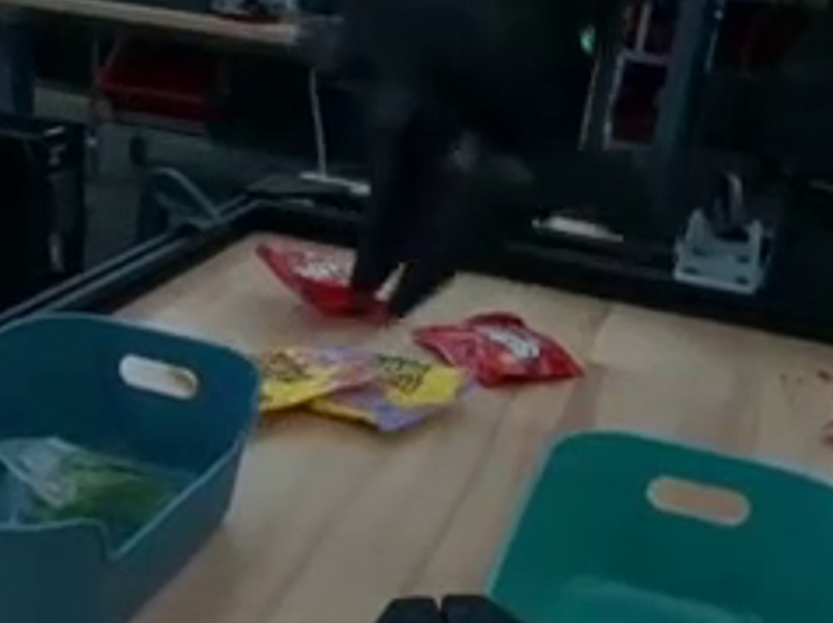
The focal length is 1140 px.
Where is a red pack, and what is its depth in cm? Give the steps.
Position in the image: (491, 344)
Endpoints: (428, 348), (561, 348)
Apparent size = 561 - 428 = 133 px
Real size: about 7.2 cm
Distance = focal length * real size / apparent size = 1140 * 7.2 / 133 = 61.7 cm
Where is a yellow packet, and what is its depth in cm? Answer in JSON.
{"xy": [421, 386], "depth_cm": 56.7}
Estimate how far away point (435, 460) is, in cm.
50.4
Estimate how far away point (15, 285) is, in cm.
257.2
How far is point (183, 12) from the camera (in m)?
2.80
